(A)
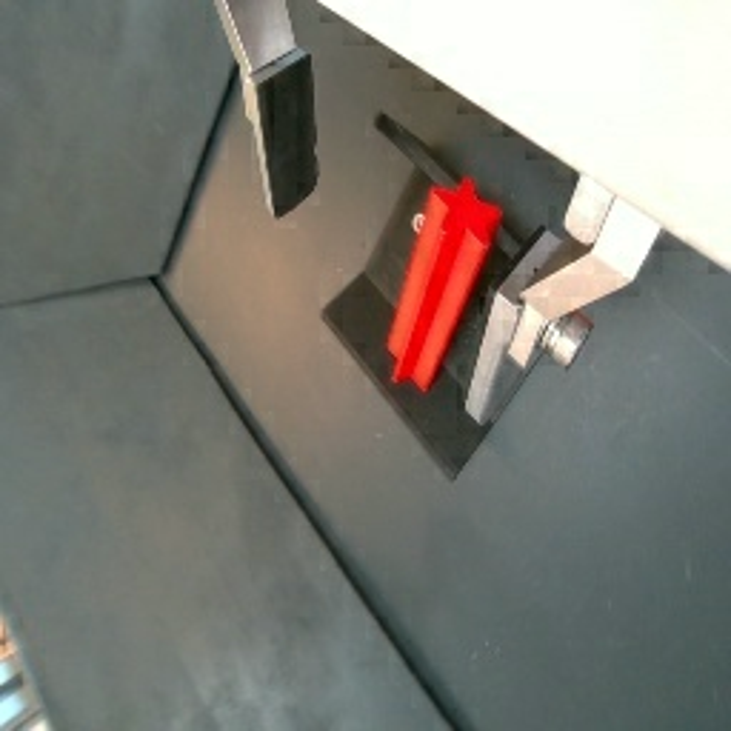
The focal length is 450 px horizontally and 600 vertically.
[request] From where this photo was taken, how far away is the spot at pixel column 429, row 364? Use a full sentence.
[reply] The spot at pixel column 429, row 364 sits 267 mm from the camera.
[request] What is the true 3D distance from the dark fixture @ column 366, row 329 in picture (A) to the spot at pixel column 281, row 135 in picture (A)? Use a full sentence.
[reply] From the dark fixture @ column 366, row 329 in picture (A) to the spot at pixel column 281, row 135 in picture (A) it is 159 mm.
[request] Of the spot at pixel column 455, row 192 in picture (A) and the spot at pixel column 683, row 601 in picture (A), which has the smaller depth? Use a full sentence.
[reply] Depth-wise, of the spot at pixel column 455, row 192 in picture (A) and the spot at pixel column 683, row 601 in picture (A), the nearer is the spot at pixel column 455, row 192 in picture (A).
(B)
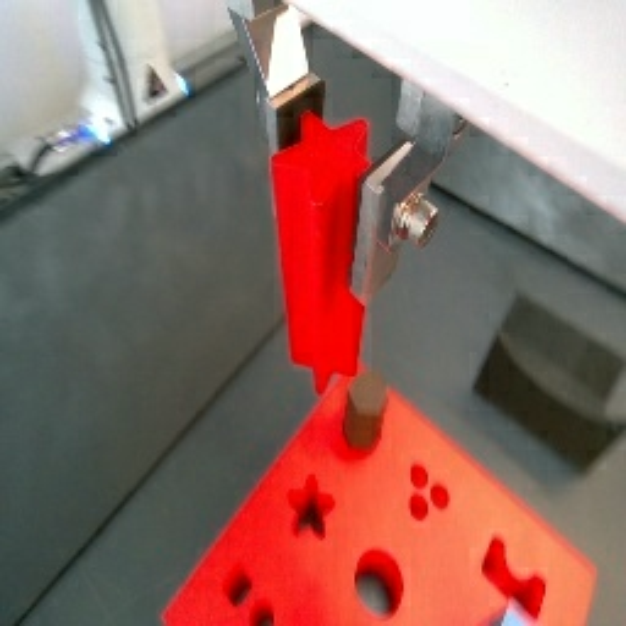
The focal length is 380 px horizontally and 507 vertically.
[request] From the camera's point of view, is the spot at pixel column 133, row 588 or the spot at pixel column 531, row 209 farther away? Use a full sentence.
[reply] Of the spot at pixel column 531, row 209 and the spot at pixel column 133, row 588, the one sitting further away is the spot at pixel column 531, row 209.
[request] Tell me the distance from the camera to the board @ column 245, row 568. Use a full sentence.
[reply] The camera sees the board @ column 245, row 568 at a depth of 289 mm.
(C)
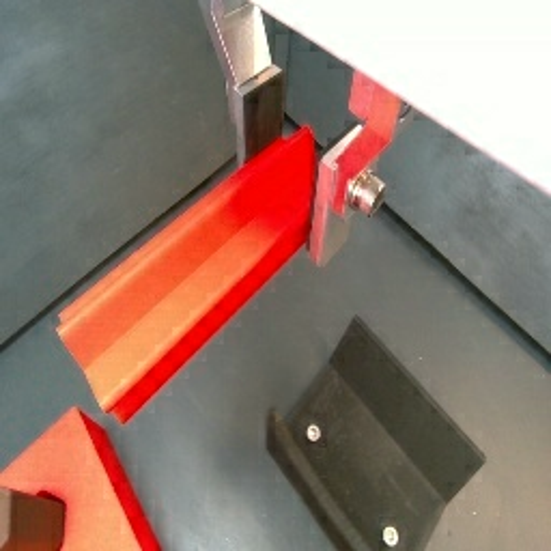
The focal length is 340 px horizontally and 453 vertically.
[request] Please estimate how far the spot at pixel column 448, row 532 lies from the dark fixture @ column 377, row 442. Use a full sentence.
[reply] Taking depth into account, the spot at pixel column 448, row 532 and the dark fixture @ column 377, row 442 are 68 mm apart.
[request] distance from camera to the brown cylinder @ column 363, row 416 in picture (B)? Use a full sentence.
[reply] From where the picture was taken, the brown cylinder @ column 363, row 416 in picture (B) is about 301 mm away.
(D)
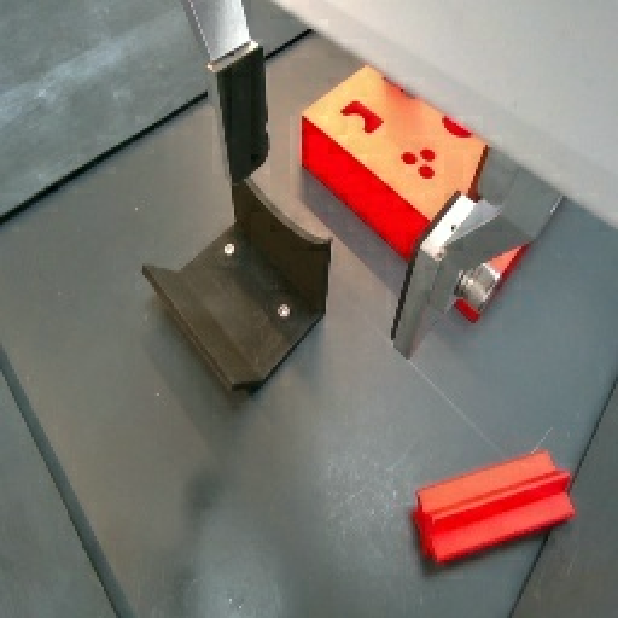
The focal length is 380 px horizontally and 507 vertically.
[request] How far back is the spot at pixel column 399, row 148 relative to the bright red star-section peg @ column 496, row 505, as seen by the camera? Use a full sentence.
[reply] In this image, the spot at pixel column 399, row 148 is behind the bright red star-section peg @ column 496, row 505 by roughly 125 mm.
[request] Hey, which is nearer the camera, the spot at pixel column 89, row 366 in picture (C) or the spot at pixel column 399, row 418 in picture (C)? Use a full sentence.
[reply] Weighing the spot at pixel column 89, row 366 in picture (C) against the spot at pixel column 399, row 418 in picture (C) for camera distance, the nearer is the spot at pixel column 89, row 366 in picture (C).
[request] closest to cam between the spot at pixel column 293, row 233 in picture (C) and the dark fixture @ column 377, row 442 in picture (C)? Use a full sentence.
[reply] Comparing the spot at pixel column 293, row 233 in picture (C) with the dark fixture @ column 377, row 442 in picture (C), the nearer to the camera is the spot at pixel column 293, row 233 in picture (C).
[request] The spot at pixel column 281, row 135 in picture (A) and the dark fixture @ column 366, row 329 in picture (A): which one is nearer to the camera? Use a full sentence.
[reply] Of the two, the spot at pixel column 281, row 135 in picture (A) and the dark fixture @ column 366, row 329 in picture (A), the one nearest the camera is the spot at pixel column 281, row 135 in picture (A).
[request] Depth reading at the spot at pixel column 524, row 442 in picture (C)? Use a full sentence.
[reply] The range from the camera to the spot at pixel column 524, row 442 in picture (C) is 278 mm.
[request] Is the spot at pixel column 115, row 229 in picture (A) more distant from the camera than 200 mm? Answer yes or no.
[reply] Yes.
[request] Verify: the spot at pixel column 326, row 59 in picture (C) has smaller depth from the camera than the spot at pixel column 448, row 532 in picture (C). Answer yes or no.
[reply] No.
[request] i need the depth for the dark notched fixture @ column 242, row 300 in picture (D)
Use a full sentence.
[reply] Seen from the camera, the dark notched fixture @ column 242, row 300 in picture (D) lies at a depth of 340 mm.
